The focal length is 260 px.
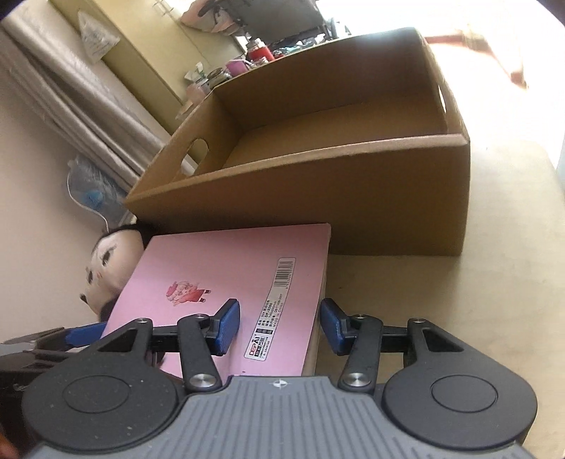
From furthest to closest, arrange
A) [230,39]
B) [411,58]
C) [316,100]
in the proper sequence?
1. [230,39]
2. [316,100]
3. [411,58]

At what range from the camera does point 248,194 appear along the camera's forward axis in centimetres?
20.2

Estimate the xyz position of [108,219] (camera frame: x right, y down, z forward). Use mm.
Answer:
(-810, -110, 1056)

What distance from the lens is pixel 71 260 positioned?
102.5 cm

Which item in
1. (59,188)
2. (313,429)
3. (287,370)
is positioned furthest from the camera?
(59,188)

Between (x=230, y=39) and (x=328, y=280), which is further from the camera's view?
(x=230, y=39)

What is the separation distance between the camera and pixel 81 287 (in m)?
1.074

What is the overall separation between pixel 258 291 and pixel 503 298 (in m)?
0.178

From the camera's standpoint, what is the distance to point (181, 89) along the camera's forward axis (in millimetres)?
1124

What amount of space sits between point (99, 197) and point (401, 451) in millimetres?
1289

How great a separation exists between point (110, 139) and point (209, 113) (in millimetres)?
771

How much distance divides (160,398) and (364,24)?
2.718 meters

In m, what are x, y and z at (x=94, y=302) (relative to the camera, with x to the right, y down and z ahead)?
(-0.238, 0.076, 0.273)

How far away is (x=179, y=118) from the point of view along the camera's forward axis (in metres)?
1.021

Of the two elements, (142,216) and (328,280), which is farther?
(142,216)

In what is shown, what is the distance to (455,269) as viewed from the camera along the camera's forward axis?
0.176 metres

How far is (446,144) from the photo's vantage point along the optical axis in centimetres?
10.9

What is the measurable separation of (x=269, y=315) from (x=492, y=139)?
302 millimetres

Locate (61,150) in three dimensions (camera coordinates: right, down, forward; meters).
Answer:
(-1.031, -0.437, 0.871)

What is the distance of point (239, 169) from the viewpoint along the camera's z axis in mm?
185

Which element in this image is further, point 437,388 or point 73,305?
point 73,305

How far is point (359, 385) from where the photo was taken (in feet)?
0.184

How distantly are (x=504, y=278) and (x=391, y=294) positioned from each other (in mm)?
96
